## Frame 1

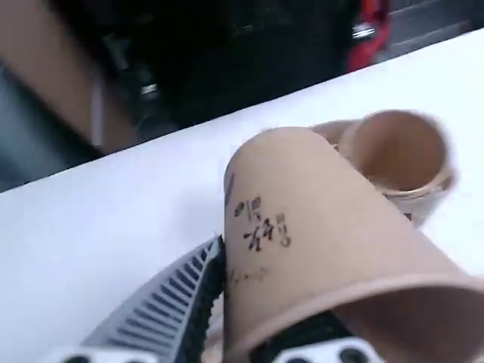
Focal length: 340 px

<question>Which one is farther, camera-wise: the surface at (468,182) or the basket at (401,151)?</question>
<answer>The surface at (468,182)</answer>
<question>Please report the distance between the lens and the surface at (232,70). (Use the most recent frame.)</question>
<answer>~670 mm</answer>
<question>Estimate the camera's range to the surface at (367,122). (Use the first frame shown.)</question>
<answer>~275 mm</answer>
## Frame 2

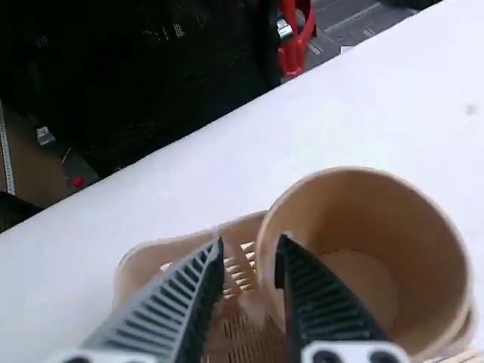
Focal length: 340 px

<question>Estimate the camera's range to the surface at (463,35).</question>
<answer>~405 mm</answer>
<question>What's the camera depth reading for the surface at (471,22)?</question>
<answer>~414 mm</answer>
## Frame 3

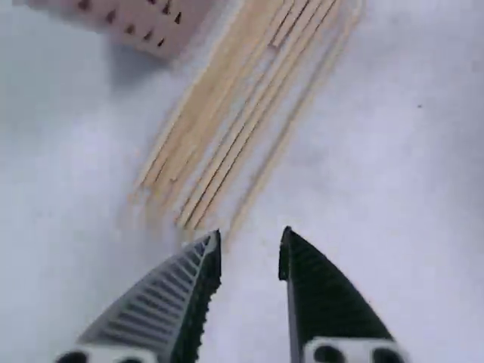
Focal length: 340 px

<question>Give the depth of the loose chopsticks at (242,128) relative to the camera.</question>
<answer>~213 mm</answer>
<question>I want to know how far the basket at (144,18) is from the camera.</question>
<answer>~168 mm</answer>
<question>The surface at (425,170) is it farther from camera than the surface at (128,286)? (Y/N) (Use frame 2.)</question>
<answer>Y</answer>
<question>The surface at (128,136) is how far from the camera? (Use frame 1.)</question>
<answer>~1453 mm</answer>
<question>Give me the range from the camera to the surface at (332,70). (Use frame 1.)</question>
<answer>~770 mm</answer>
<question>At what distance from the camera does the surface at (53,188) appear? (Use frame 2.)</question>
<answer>~1182 mm</answer>
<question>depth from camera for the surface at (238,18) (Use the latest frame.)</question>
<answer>~205 mm</answer>
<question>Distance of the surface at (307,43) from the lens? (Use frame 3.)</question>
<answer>~200 mm</answer>
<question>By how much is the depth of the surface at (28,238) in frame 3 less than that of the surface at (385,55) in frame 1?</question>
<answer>1189 mm</answer>
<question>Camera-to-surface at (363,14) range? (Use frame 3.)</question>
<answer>~192 mm</answer>
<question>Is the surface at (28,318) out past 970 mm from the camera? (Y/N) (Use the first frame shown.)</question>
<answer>N</answer>
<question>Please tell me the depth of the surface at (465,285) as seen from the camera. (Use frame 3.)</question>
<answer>~200 mm</answer>
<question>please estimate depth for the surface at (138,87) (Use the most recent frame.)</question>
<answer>~222 mm</answer>
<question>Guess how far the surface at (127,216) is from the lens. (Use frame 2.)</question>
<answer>~368 mm</answer>
